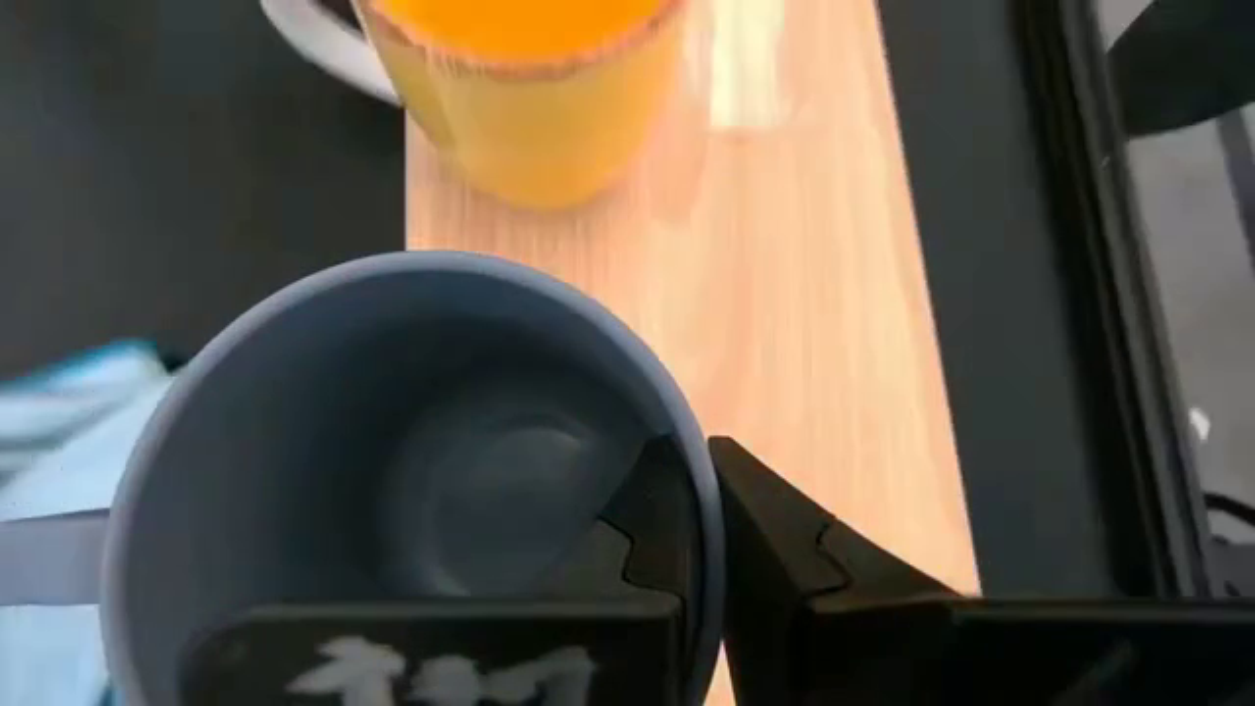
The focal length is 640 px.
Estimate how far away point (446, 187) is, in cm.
23.7
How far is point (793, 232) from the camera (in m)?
0.244
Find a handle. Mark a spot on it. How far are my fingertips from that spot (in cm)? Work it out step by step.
Where the fingertips would meet: at (694, 463), depth: about 10.9 cm
Handle: at (50, 550), depth: about 9.2 cm
Forward = object depth - fingertip depth = 9.2 - 10.9 = -1.7 cm
Right of the fingertips: about -9.7 cm
Down from the fingertips: about 1.0 cm
Straight-line distance = sqrt(forward^2 + right^2 + down^2) = sqrt((-1.7)^2 + (-9.7)^2 + 1.0^2) = 9.9 cm
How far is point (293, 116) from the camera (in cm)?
28.2
